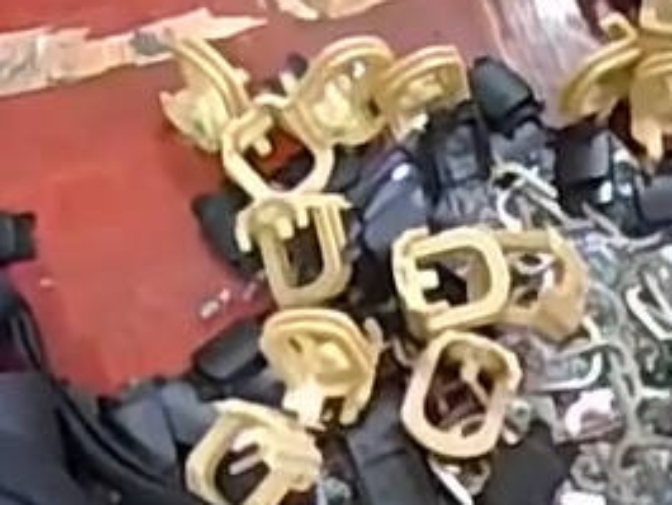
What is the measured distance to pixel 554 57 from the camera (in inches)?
13.67

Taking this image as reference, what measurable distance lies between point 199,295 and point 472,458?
0.076 meters

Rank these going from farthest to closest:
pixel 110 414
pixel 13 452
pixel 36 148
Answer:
pixel 36 148 → pixel 110 414 → pixel 13 452

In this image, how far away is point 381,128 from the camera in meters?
0.337

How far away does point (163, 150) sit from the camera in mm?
346

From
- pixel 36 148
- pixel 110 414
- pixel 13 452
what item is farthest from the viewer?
pixel 36 148

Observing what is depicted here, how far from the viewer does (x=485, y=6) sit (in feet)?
1.173

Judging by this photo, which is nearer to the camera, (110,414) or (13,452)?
(13,452)

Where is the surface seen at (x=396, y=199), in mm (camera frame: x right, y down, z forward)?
(14, -12, 323)

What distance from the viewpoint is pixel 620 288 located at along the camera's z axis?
313mm

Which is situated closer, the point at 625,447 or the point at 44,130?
the point at 625,447

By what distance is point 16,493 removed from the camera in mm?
276

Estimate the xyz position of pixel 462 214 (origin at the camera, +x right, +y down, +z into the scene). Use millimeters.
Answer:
(29, -9, 328)

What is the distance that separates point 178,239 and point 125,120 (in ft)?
0.113

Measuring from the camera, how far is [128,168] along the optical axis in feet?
1.131

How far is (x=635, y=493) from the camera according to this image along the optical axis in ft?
0.967

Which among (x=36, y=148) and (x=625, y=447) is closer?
(x=625, y=447)

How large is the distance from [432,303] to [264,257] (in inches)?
1.73

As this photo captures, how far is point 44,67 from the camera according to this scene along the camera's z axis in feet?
1.185

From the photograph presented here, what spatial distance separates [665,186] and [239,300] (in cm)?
10.0

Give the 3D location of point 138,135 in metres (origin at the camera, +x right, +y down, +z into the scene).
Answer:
(-0.047, -0.028, 0.348)

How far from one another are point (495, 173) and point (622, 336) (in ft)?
0.164

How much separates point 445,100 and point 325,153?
3.2cm
